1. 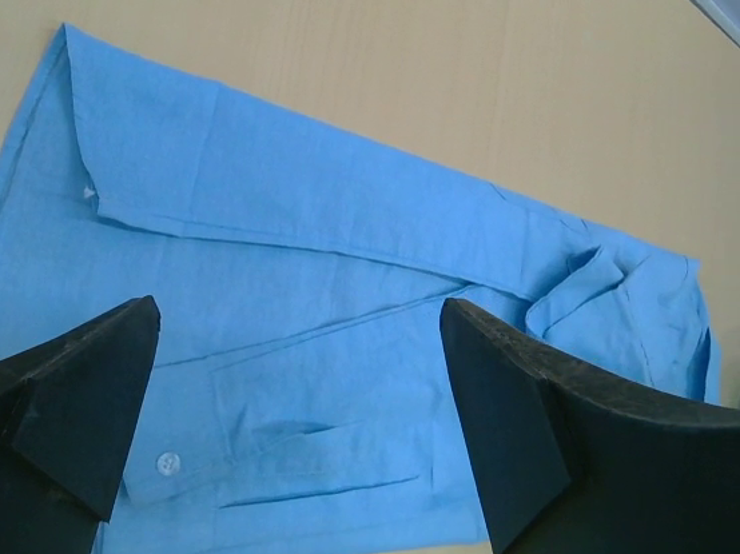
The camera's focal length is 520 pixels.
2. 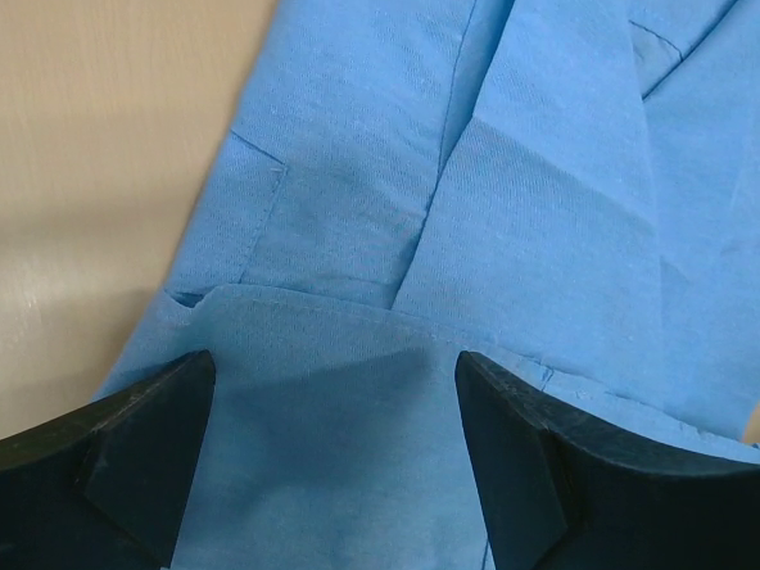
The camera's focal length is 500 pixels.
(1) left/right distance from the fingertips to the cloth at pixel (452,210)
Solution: Right 38 mm.
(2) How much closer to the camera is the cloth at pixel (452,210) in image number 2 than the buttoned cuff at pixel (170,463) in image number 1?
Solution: 101 mm.
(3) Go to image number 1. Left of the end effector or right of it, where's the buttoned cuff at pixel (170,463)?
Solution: Left.
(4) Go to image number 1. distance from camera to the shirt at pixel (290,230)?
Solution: Around 312 mm.
